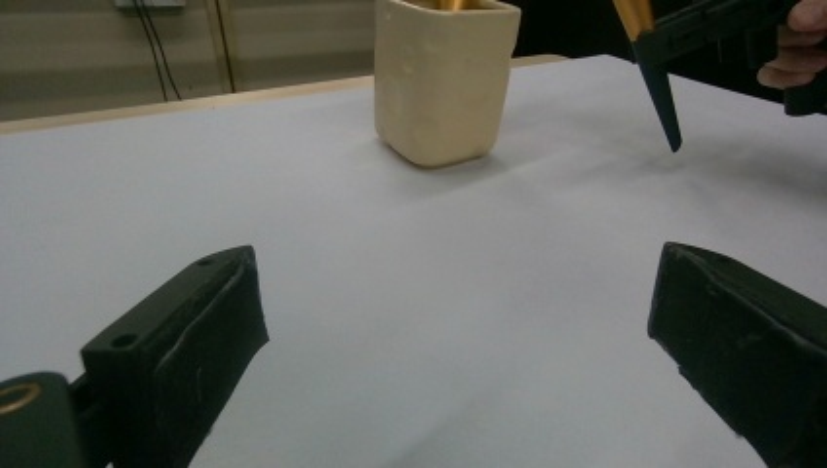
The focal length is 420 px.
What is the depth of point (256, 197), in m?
0.274
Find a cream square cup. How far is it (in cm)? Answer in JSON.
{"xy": [443, 51], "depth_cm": 26.3}
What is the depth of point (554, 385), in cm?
17.6
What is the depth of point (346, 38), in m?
1.564
